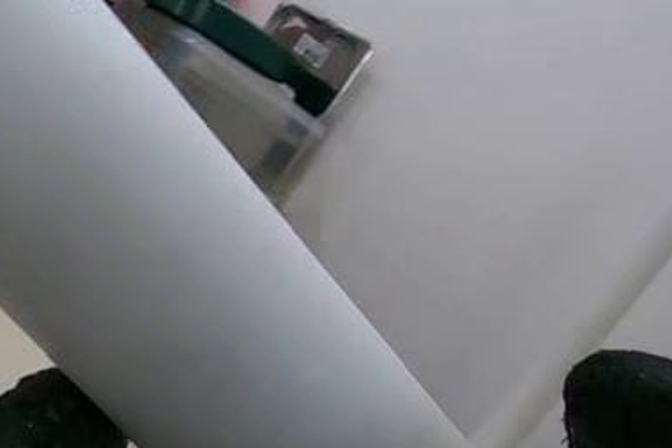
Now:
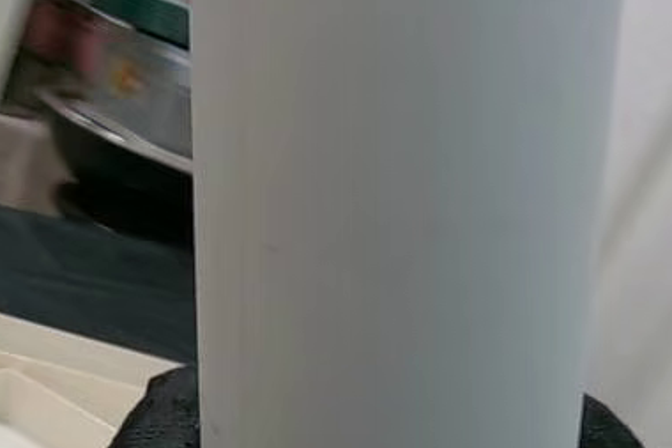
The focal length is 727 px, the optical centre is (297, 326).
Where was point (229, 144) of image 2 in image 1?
moved
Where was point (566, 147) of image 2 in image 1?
moved
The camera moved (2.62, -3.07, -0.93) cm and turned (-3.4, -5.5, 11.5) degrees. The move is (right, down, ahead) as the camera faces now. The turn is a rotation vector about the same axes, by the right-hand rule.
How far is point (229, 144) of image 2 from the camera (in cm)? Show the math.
In image 1: it moved, so can't triangulate
Depth by eye ≈ 5.8 cm
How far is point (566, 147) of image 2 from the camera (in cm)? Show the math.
In image 1: it moved, so can't triangulate
Depth by eye ≈ 5.6 cm
